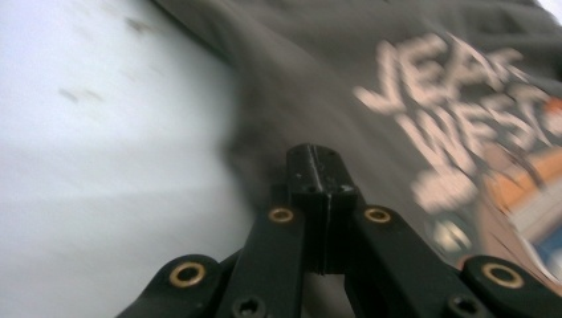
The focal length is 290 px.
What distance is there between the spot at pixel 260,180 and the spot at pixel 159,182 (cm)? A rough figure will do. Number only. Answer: 3
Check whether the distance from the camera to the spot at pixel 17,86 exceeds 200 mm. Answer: no
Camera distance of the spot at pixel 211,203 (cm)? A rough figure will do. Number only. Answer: 10
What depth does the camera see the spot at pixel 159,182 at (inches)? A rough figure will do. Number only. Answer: 4
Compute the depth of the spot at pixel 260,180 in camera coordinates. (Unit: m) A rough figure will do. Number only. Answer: 0.09
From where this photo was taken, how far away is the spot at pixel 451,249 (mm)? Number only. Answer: 119
